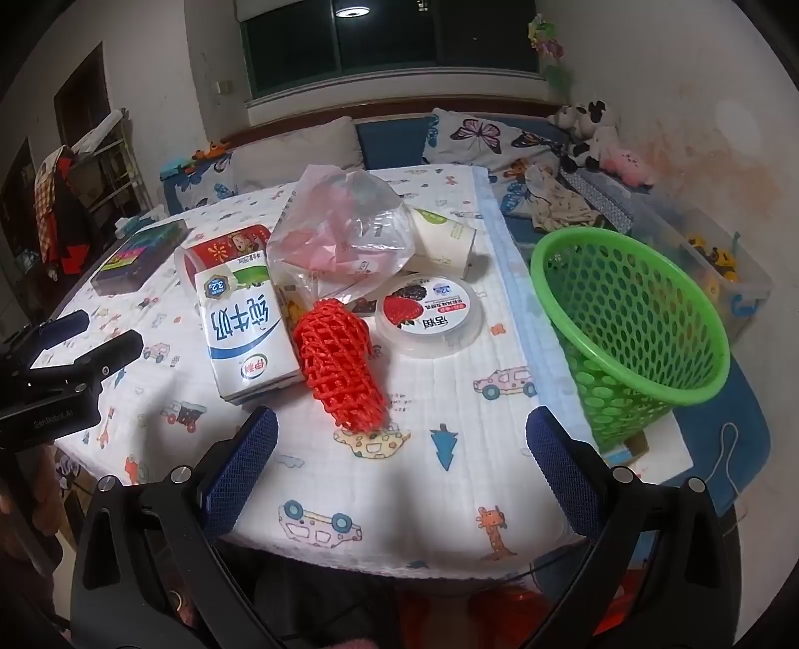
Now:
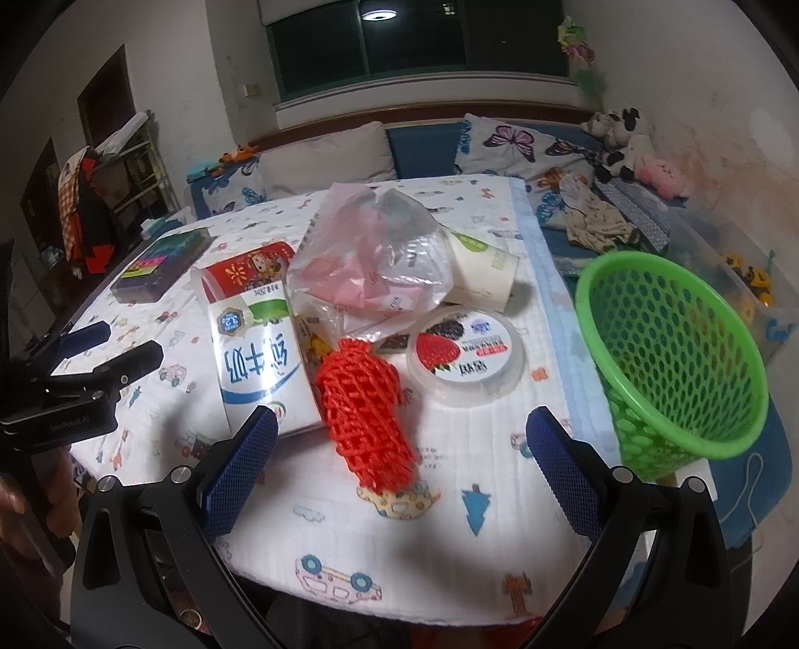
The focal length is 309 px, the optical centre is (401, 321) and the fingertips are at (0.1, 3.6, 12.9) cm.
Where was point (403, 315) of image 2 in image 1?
[370, 277]
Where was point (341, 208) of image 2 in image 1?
[315, 186]
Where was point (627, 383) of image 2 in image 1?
[586, 339]
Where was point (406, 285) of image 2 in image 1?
[373, 252]
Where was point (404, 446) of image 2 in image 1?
[375, 390]
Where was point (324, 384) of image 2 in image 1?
[301, 336]
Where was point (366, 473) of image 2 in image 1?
[341, 413]
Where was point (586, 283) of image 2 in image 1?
[540, 253]
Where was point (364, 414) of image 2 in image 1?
[338, 358]
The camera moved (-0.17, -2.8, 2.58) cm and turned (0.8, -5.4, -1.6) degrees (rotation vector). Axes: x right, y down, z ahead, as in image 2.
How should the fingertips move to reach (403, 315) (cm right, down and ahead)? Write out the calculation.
Match in image 1: (370, 277)
Lens distortion: small
Without the rotation = (370, 277) rotated by (-0.8, 5.4, 1.6) degrees = (400, 281)
Shift in y = 281 - 315 = -34 px
Pixels from centre = 281 - 321 = -40 px
Depth = (focal length * move down - pixels from centre * move ahead) / shift = (309 * (-2.8) - (-40) * 2.58) / (-34) = (-865.2 - (-103.2)) / (-34) = -762 / (-34) = 22.4 cm
Right of the camera = (x - centre x) * depth / focal length = (403 - 401) * 22.4 / 309 = 0.1 cm
Down from the camera = (y - centre y) * depth / focal length = (315 - 321) * 22.4 / 309 = -0.4 cm
From the fingertips = (right, down, depth) - fingertips = (0.1, -0.4, 22.4) - (0.1, 3.6, 12.9) = (0.0, -4.0, 9.5) cm
Between the fingers? no
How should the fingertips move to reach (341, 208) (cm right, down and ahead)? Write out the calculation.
Match in image 1: (315, 186)
Lens distortion: too large to triangulate
Depth ~ 21.9 cm
Right of the camera ~ -4.6 cm
Down from the camera ~ -8.5 cm
From the fingertips = (right, down, depth) - fingertips = (-4.6, -8.5, 21.9) - (0.1, 3.6, 12.9) = (-4.7, -12.1, 9.0) cm
Between the fingers? no
